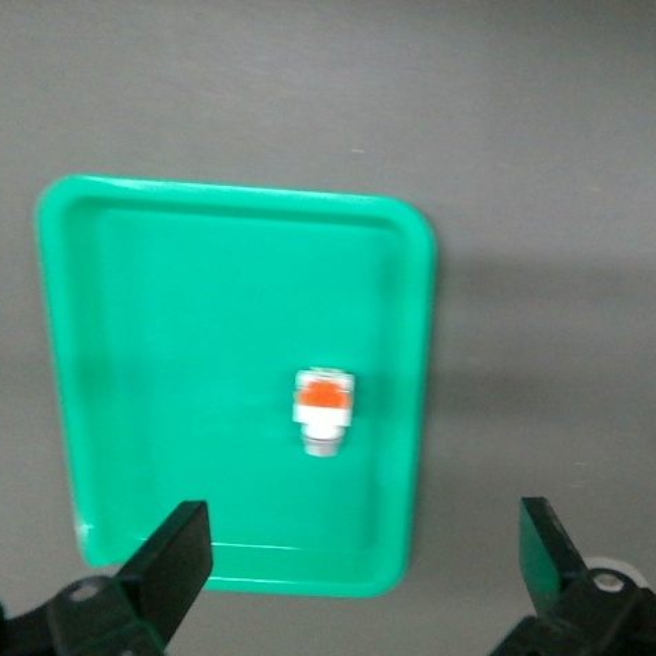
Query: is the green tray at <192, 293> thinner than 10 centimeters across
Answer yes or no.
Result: No.
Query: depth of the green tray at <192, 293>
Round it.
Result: Approx. 39 centimeters.
